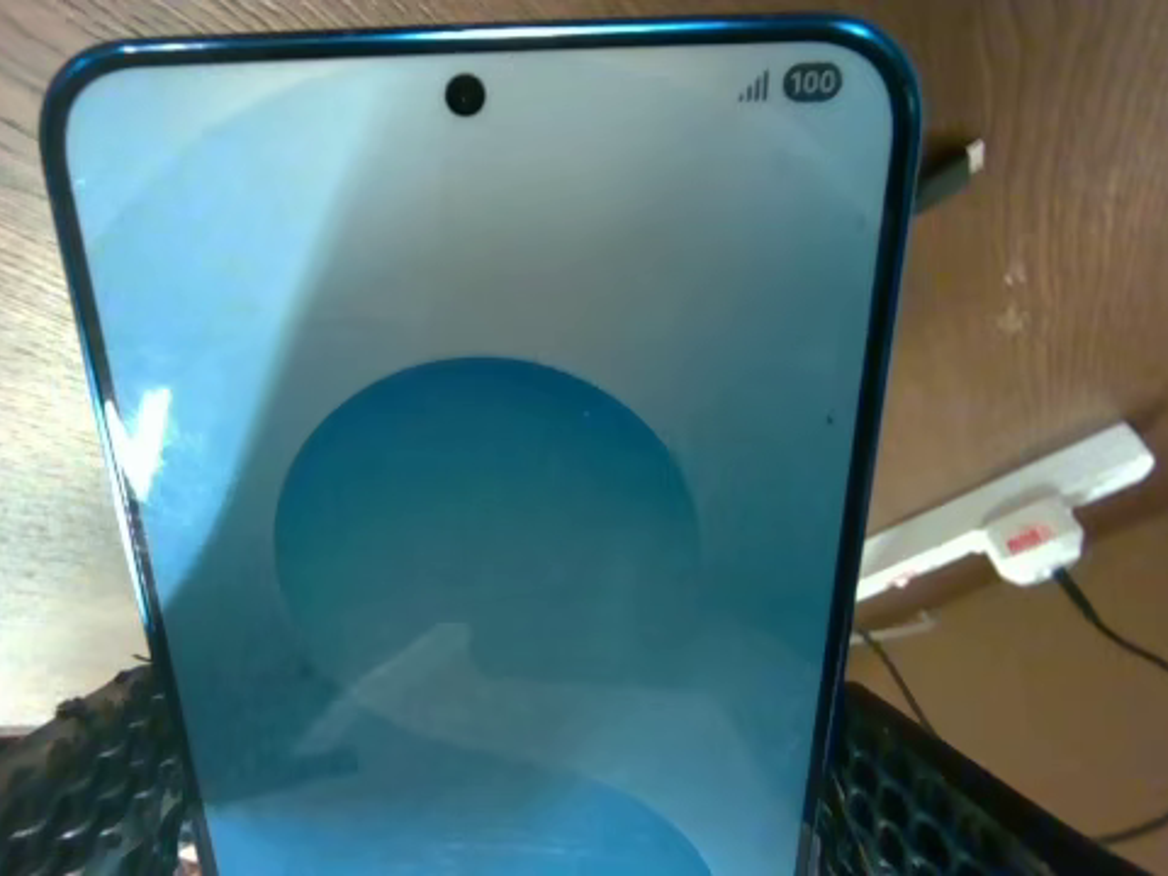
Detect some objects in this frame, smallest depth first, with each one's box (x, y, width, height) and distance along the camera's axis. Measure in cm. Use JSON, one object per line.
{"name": "white power plug", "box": [983, 496, 100, 90], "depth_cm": 46.5}
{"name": "white power strip", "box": [857, 423, 296, 178], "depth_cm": 47.2}

